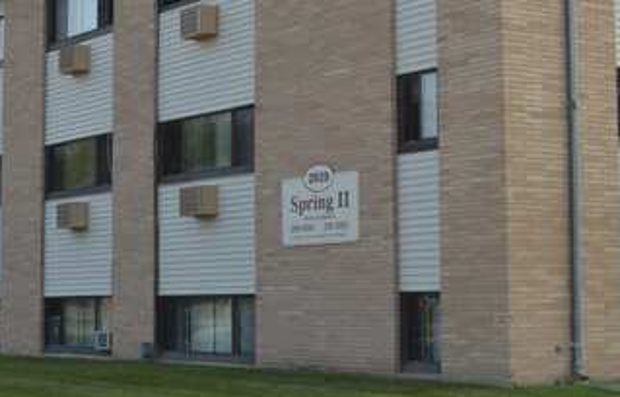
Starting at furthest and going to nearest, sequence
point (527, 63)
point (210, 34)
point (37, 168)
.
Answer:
point (37, 168)
point (210, 34)
point (527, 63)

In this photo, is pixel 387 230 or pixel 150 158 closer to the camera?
pixel 387 230

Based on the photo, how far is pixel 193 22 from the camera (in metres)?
26.3

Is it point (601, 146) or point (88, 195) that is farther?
point (88, 195)

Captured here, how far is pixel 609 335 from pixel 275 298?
616 cm

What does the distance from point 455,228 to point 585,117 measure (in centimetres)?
244

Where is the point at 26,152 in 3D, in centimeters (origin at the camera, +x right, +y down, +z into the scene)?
(-633, -103, 3307)

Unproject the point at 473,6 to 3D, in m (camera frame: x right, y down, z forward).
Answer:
(2.30, -2.70, 20.60)

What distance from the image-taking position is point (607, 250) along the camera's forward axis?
817 inches

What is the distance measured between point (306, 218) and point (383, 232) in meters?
2.07

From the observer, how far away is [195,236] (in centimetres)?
2679

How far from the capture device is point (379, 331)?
22.1 metres

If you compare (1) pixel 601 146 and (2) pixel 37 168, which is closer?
(1) pixel 601 146

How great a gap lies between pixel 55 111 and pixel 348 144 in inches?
430

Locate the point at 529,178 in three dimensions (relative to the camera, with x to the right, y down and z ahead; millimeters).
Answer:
(3017, -278, 20112)

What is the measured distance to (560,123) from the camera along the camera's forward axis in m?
20.5

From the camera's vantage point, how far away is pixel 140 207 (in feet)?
93.8

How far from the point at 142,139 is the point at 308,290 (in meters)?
6.46

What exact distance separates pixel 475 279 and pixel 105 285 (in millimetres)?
11416

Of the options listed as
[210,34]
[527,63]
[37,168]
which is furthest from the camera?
[37,168]

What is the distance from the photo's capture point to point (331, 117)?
76.3ft

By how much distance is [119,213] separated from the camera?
2930cm

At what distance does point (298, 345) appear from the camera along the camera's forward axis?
78.1ft
